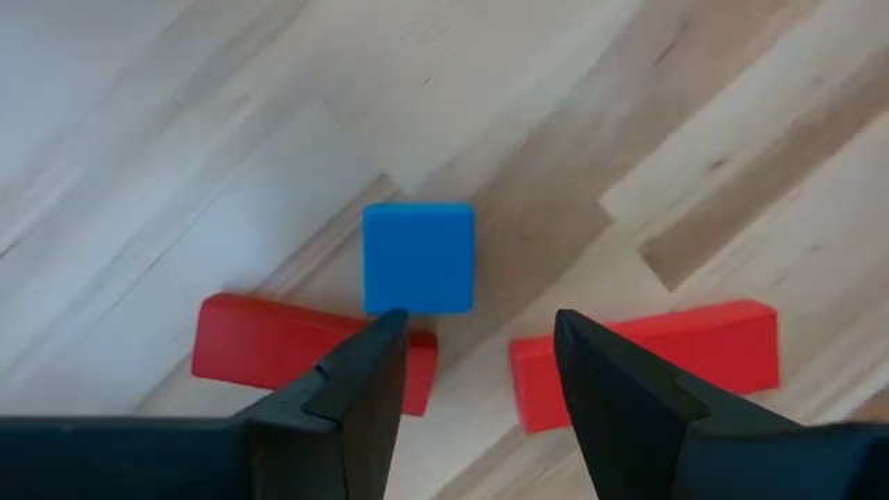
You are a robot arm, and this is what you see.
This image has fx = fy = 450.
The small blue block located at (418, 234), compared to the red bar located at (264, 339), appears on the right side in the image.
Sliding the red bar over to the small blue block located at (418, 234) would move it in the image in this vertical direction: up.
